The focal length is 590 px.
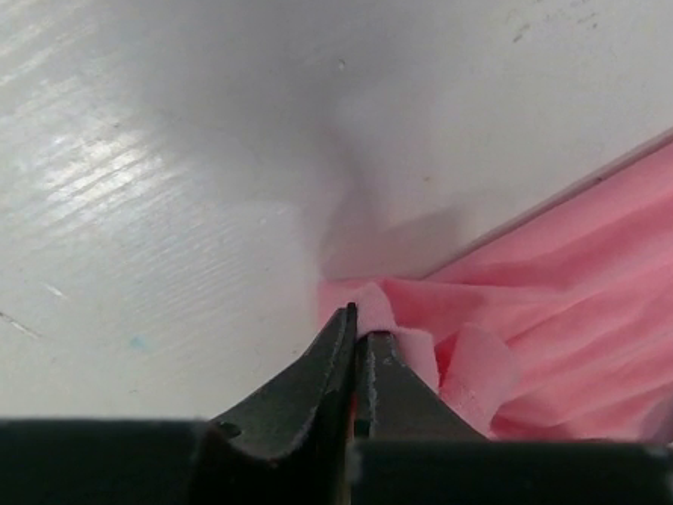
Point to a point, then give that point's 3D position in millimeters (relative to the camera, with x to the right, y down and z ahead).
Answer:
(357, 327), at (5, 16, 128)

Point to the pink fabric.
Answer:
[403, 318]

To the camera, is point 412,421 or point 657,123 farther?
point 657,123

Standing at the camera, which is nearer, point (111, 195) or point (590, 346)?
point (111, 195)

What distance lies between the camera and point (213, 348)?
0.200m

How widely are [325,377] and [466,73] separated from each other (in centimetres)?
10.0

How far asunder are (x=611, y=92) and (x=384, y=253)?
0.283 feet

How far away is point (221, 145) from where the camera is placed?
0.156 m

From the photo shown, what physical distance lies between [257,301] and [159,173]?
5.4 centimetres

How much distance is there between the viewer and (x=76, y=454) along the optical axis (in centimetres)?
3.4

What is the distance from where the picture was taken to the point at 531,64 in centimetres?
16.2

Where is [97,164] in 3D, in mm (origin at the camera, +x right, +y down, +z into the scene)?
(-59, -22, 152)

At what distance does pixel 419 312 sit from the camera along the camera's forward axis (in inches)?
7.87

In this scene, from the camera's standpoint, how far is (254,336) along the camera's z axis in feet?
0.660

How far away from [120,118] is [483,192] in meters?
0.108

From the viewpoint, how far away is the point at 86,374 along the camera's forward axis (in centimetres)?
19.3

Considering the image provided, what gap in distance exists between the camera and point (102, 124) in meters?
0.146

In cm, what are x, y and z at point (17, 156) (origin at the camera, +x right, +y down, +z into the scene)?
(-7.5, -2.3, 14.6)

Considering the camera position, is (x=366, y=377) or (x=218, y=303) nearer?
(x=366, y=377)
